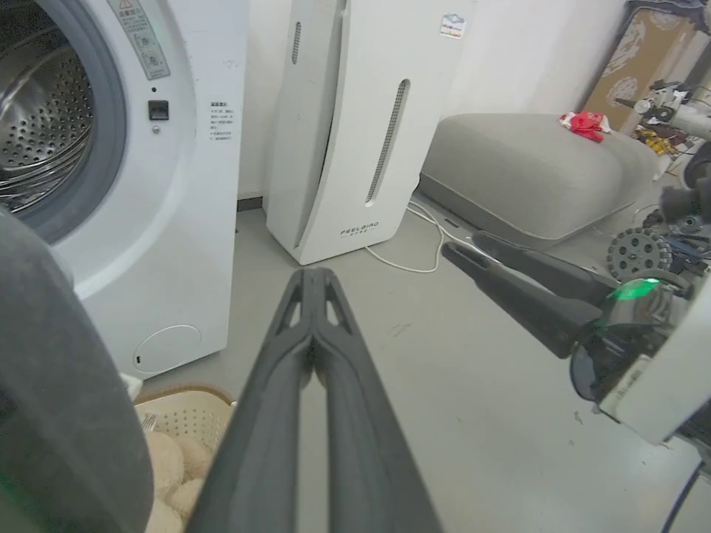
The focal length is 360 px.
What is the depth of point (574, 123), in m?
1.622
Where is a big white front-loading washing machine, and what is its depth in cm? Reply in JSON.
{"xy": [122, 182], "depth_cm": 43.1}
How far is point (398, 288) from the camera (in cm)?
100.6
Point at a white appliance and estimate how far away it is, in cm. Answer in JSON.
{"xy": [372, 56], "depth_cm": 69.9}
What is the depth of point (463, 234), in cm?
132.9
